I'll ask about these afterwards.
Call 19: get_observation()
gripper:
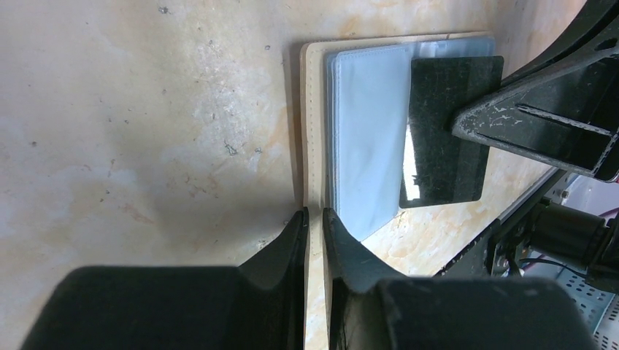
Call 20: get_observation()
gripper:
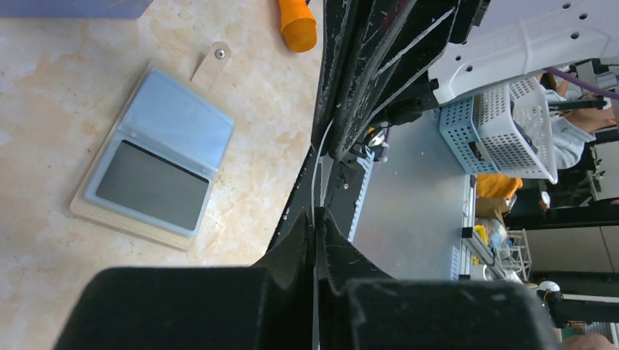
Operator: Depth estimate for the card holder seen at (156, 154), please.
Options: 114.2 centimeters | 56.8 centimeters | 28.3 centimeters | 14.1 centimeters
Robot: 28.3 centimeters
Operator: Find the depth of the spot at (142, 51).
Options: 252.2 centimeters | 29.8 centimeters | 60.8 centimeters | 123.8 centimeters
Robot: 29.8 centimeters
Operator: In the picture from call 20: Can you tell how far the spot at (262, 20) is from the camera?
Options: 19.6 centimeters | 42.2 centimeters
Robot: 42.2 centimeters
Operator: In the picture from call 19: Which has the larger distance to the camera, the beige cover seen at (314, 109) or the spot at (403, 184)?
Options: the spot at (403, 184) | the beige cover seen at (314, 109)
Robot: the spot at (403, 184)
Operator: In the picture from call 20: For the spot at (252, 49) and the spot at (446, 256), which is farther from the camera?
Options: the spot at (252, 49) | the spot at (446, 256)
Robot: the spot at (446, 256)
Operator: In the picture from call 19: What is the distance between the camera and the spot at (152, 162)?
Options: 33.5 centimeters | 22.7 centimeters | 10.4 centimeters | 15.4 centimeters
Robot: 10.4 centimeters
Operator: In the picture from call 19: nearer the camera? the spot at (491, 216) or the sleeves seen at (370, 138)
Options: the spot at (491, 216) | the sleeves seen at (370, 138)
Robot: the sleeves seen at (370, 138)
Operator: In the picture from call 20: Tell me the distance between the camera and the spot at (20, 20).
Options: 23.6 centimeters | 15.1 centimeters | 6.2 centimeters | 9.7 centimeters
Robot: 23.6 centimeters
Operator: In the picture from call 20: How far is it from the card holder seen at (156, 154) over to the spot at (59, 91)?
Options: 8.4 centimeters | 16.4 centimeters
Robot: 8.4 centimeters
